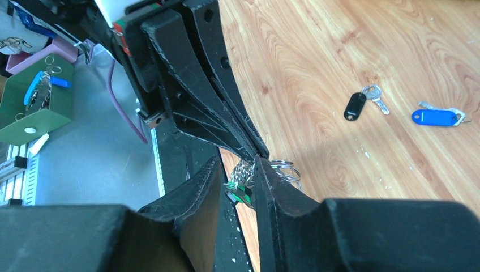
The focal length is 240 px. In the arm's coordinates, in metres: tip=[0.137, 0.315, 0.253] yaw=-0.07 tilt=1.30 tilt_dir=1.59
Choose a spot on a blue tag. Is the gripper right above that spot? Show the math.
Blue tag: pixel (429, 117)
Going straight down, the gripper lands at: (288, 207)
Gap right in the picture ≈ 0.202 m
Gap up in the picture ≈ 0.107 m
Picture right, in the arm's axes = (cos(yaw), sin(yaw)) = (cos(-0.07), sin(-0.07)) = (0.998, -0.070)
Picture up, in the arm's axes = (-sin(yaw), cos(yaw)) = (0.070, 0.998)
Move = gap right * picture right + gap up * picture up = 0.202 * (0.998, -0.070) + 0.107 * (0.070, 0.998) = (0.209, 0.093) m
New position = tip + move = (0.137, 0.315) + (0.209, 0.093) = (0.346, 0.408) m
Length of the move = sqrt(0.209^2 + 0.093^2) = 0.229 m
Lined up (within 0.02 m)? 0.229 >= 0.02, so no
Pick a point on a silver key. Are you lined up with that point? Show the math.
Silver key: pixel (372, 90)
Going straight down, the gripper lands at: (288, 207)
Gap right in the picture ≈ 0.144 m
Gap up in the picture ≈ 0.165 m
Picture right, in the arm's axes = (cos(yaw), sin(yaw)) = (cos(-0.07), sin(-0.07)) = (0.998, -0.070)
Picture up, in the arm's axes = (-sin(yaw), cos(yaw)) = (0.070, 0.998)
Move = gap right * picture right + gap up * picture up = 0.144 * (0.998, -0.070) + 0.165 * (0.070, 0.998) = (0.155, 0.155) m
New position = tip + move = (0.137, 0.315) + (0.155, 0.155) = (0.292, 0.470) m
Length of the move = sqrt(0.155^2 + 0.155^2) = 0.219 m
Lined up (within 0.02 m)? 0.219 >= 0.02, so no
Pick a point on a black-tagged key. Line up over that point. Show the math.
Black-tagged key: pixel (359, 98)
Going straight down, the gripper lands at: (288, 207)
Gap right in the picture ≈ 0.122 m
Gap up in the picture ≈ 0.155 m
Picture right, in the arm's axes = (cos(yaw), sin(yaw)) = (cos(-0.07), sin(-0.07)) = (0.998, -0.070)
Picture up, in the arm's axes = (-sin(yaw), cos(yaw)) = (0.070, 0.998)
Move = gap right * picture right + gap up * picture up = 0.122 * (0.998, -0.070) + 0.155 * (0.070, 0.998) = (0.133, 0.146) m
New position = tip + move = (0.137, 0.315) + (0.133, 0.146) = (0.270, 0.461) m
Length of the move = sqrt(0.133^2 + 0.146^2) = 0.197 m
Lined up to begin with (within 0.02 m)? 0.197 >= 0.02, so no
